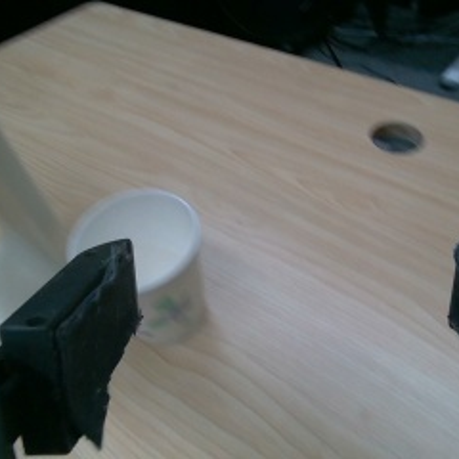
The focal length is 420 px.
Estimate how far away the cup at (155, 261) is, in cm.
26.4
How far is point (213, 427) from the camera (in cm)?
23.7
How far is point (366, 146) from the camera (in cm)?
38.8
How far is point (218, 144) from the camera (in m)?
0.405
